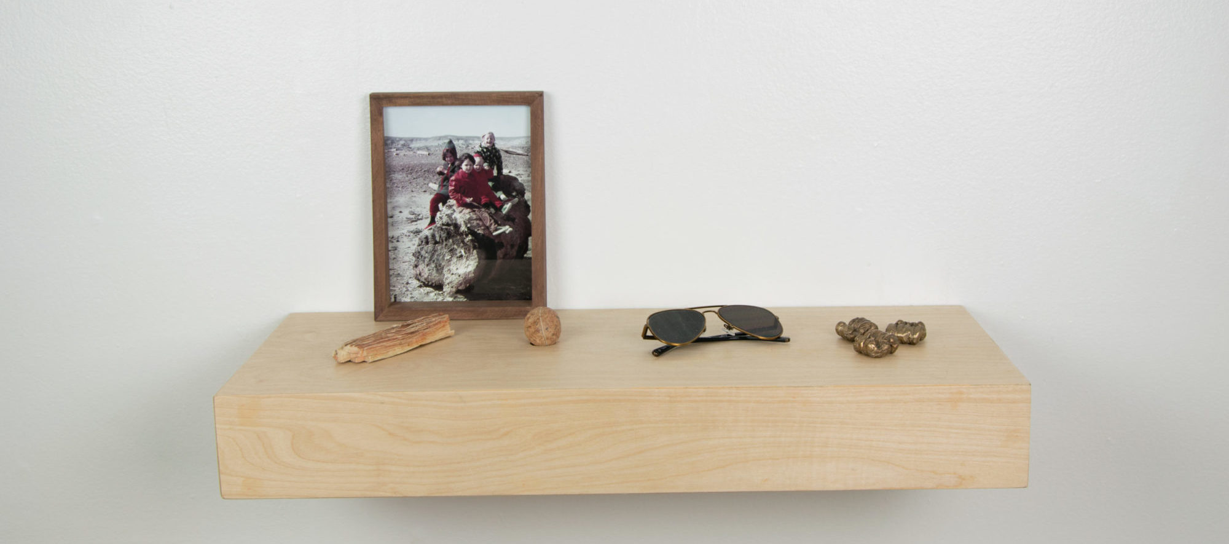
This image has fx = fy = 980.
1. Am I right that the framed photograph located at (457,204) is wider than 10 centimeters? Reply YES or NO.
YES
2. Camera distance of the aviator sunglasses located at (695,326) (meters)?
It's about 0.845 meters away.
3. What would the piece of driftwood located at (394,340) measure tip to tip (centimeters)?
About 10.0 centimeters.
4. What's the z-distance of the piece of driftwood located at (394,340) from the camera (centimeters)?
82.5 centimeters from the camera.
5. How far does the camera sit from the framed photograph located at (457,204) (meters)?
Approximately 0.908 meters.
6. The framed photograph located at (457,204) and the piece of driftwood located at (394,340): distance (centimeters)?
About 15.0 centimeters.
